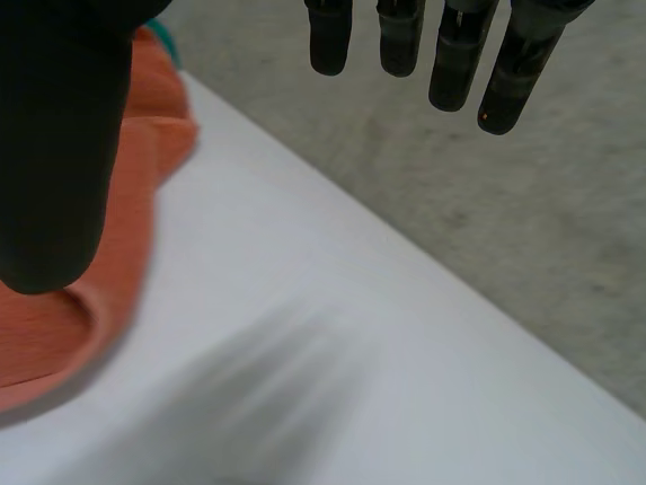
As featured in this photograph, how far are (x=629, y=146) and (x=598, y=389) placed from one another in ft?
1.07

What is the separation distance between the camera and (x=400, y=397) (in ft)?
1.22

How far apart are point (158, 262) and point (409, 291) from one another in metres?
0.31

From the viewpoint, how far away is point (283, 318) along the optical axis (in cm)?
37.5

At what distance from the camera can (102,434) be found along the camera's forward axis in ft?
0.74

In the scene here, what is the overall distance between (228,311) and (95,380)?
0.12m

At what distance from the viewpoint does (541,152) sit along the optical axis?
60.0 cm

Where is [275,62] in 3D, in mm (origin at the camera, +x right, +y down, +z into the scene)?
(-81, -307, 748)

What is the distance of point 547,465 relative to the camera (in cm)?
40.2

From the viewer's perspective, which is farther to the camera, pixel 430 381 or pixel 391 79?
pixel 391 79

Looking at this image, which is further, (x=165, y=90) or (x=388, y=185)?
(x=388, y=185)

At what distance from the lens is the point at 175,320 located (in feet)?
1.02

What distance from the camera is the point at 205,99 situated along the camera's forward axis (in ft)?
2.46

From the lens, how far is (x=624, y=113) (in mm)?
550

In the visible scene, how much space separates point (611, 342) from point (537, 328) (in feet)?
0.30

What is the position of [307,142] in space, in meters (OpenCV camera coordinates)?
(-0.027, -0.170, 0.754)

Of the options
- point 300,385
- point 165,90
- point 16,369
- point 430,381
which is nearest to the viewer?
point 16,369

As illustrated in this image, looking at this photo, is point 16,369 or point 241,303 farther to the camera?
point 241,303

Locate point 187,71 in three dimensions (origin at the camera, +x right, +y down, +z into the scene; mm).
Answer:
(-259, -327, 832)

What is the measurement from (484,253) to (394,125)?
235mm

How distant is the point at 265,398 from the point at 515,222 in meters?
0.48

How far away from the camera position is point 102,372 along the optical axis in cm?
25.1

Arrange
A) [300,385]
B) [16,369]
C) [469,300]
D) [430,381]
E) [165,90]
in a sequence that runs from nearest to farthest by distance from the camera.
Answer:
[16,369]
[300,385]
[430,381]
[165,90]
[469,300]
